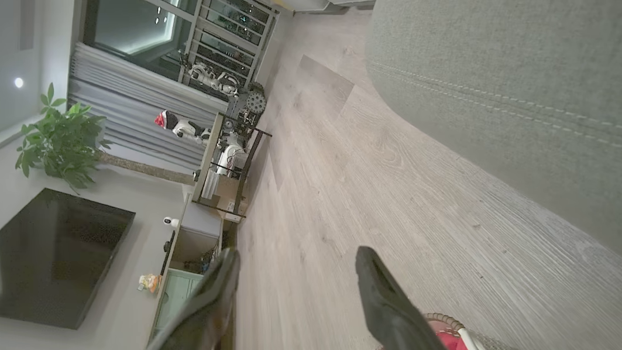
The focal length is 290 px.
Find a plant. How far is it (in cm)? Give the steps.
Pixel: (62, 146)
Opposite edges: (28, 123), (97, 164)
Apparent size = sqrt((97 - 28)^2 + (164 - 123)^2) = 80 px
True size ≈ 87.5 cm
Depth = focal length * true size / apparent size = 290 * 87.5 / 80 = 317.2 cm
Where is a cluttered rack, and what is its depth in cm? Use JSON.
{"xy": [231, 151], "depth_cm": 325.7}
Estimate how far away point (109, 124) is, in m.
3.593
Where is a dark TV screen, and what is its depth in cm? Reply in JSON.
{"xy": [38, 257], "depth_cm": 208.2}
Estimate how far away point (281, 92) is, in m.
2.663
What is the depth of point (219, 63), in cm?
367.2
